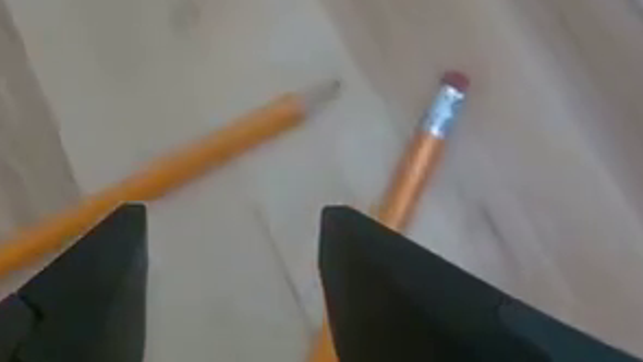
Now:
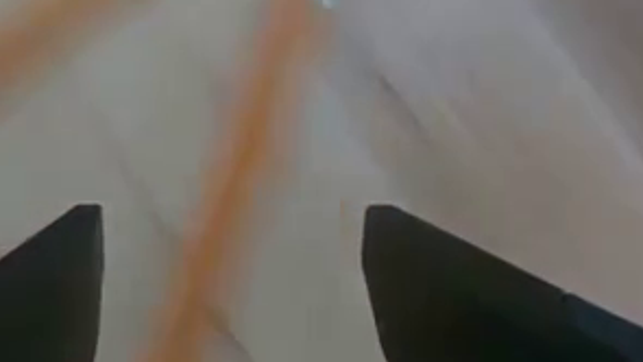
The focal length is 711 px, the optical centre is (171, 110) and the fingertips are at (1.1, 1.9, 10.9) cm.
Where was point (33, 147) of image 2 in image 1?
[205, 238]
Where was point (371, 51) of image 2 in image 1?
[477, 189]
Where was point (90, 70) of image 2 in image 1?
[259, 187]
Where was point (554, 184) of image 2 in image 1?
[617, 309]
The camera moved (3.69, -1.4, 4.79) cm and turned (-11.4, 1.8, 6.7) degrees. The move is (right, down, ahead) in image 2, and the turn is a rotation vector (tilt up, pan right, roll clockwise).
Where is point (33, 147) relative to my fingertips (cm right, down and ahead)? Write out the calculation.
In image 1: (205, 238)
Lens distortion: small
Without the rotation = (205, 238) rotated by (11.4, -1.8, -6.7) degrees = (189, 92)
Disparity in x = 189 - 33 = 156 px
Pixels from centre = 189 - 171 = 18 px
Depth = (focal length * move right - pixels from centre * move ahead) / disparity = (711 * 3.69 - 18 * 4.79) / 156 = (2623.59 - 86.22) / 156 = 2537.37 / 156 = 16.3 cm
Right of the camera = (x - centre x) * depth / focal length = (33 - 171) * 16.3 / 711 = -3.2 cm
Down from the camera = (y - centre y) * depth / focal length = (147 - 110) * 16.3 / 711 = 0.8 cm
From the fingertips = (right, down, depth) - fingertips = (-3.2, 0.8, 16.3) - (1.1, 1.9, 10.9) = (-4.3, -1.1, 5.4) cm
Between the fingers? no
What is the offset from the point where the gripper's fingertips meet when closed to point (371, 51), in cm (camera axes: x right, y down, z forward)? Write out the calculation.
In image 1: (477, 189)
Lens distortion: small
Without the rotation = (477, 189) rotated by (11.4, -1.8, -6.7) degrees = (450, 13)
Disparity in x = 450 - 371 = 79 px
Pixels from centre = 450 - 171 = 279 px
Depth = (focal length * move right - pixels from centre * move ahead) / disparity = (711 * 3.69 - 279 * 4.79) / 79 = (2623.59 - 1336.41) / 79 = 1287.18 / 79 = 16.3 cm
Right of the camera = (x - centre x) * depth / focal length = (371 - 171) * 16.3 / 711 = 4.6 cm
Down from the camera = (y - centre y) * depth / focal length = (51 - 110) * 16.3 / 711 = -1.4 cm
From the fingertips = (right, down, depth) - fingertips = (4.6, -1.4, 16.3) - (1.1, 1.9, 10.9) = (3.5, -3.3, 5.4) cm
Between the fingers? no
